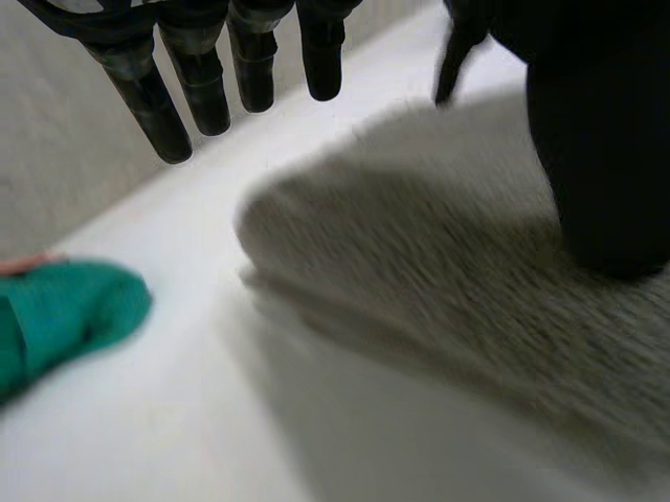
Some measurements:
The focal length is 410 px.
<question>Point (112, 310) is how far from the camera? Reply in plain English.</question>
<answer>From the viewpoint of this photo, point (112, 310) is 0.278 metres away.</answer>
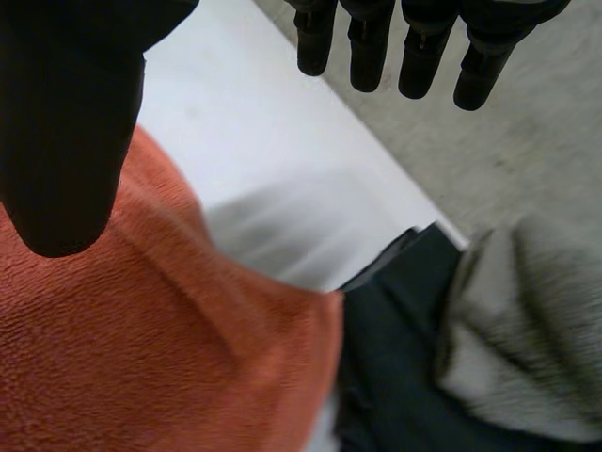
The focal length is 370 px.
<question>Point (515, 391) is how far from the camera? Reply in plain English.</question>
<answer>From the viewpoint of this photo, point (515, 391) is 0.166 metres away.</answer>
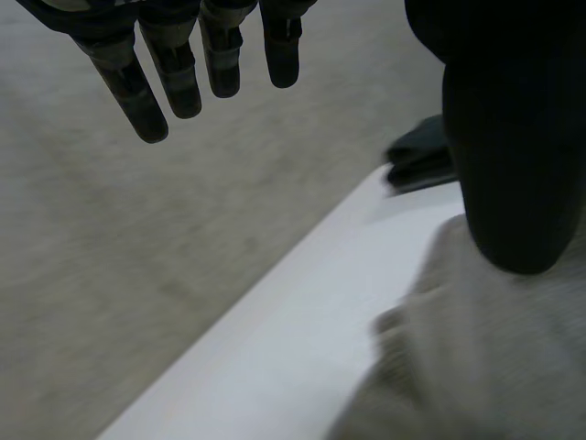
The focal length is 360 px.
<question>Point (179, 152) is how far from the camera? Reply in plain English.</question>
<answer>From the viewpoint of this photo, point (179, 152) is 0.711 metres away.</answer>
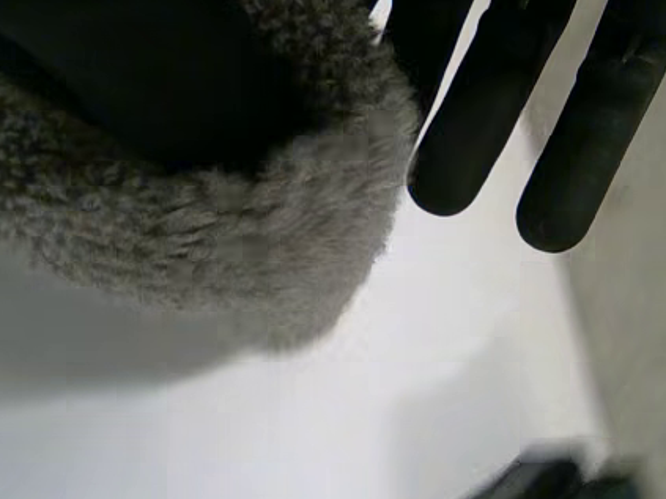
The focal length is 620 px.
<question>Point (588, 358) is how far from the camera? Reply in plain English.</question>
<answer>From the viewpoint of this photo, point (588, 358) is 0.644 metres away.</answer>
